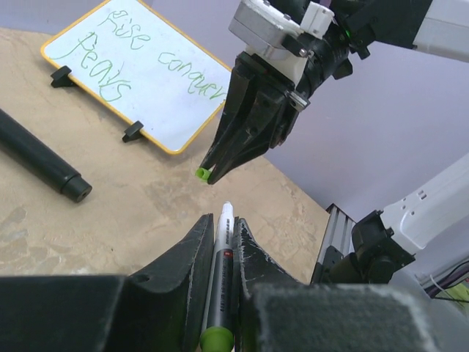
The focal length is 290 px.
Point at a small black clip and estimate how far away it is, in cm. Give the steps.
Position in the image: (61, 80)
Opposite edges: (58, 69), (64, 86)
Span in the image = sqrt((64 - 58)**2 + (86 - 69)**2) = 18 px
Actual span ~ 2.8 cm
Depth = focal length * actual span / span in the image = 290 * 2.8 / 18 = 45.1 cm
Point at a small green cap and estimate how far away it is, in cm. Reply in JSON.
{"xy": [217, 339], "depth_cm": 8.1}
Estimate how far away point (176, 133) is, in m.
0.489
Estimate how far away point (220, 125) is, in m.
0.288
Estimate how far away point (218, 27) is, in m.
0.729
